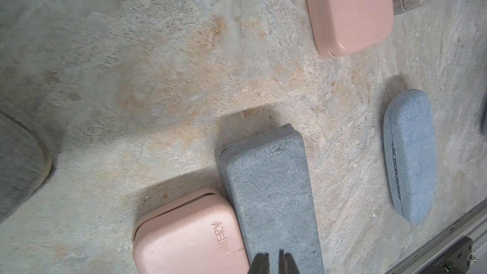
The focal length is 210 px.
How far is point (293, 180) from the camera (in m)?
0.168
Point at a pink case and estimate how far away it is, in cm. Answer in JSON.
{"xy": [189, 251], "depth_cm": 14.5}
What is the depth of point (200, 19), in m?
0.147
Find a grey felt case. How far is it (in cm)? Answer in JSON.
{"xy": [263, 166], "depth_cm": 15.4}
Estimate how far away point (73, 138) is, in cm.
13.0
